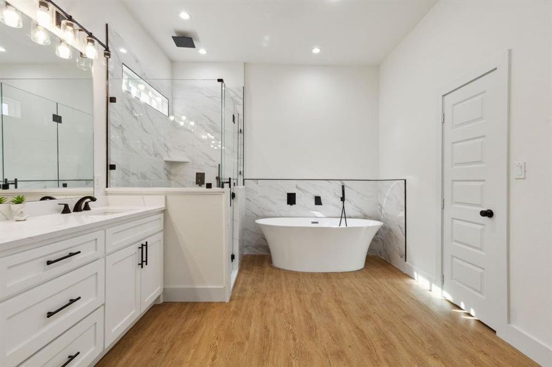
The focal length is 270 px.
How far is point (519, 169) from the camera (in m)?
1.729
